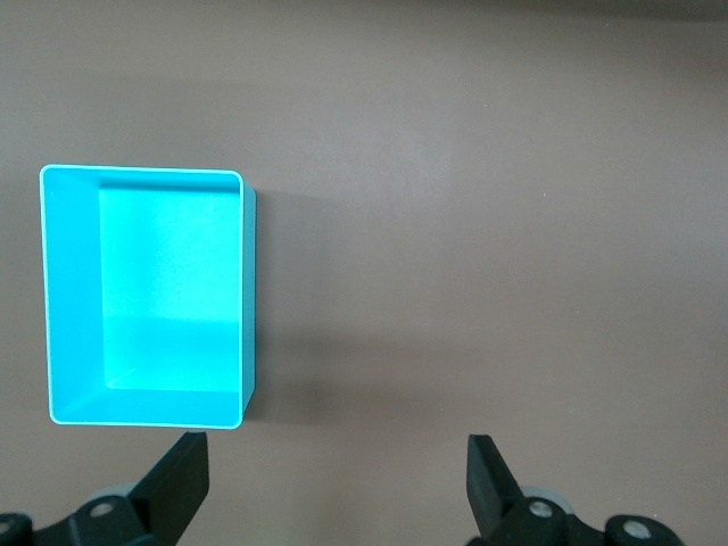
Q1. From the camera, how far is the bin seen at 72,296?
A1. 56.9 cm

Q2. Estimate how far from the lens the spot at 544,208 is.
A2. 63.0 cm

Q3. From where this photo was taken, how far away is the spot at 702,167?
A3. 62.5 cm

Q4. Estimate the camera's range to the spot at 92,224.
A4. 60.5 cm

Q5. For this image, determine the depth of the spot at 354,323.
A5. 64.5 cm

Q6. Is the spot at 706,297 more distant from the camera than 90 cm?
A6. No

Q7. Tell me how far into the scene the spot at 625,270 sits, measured from the camera.
A7. 64.1 cm

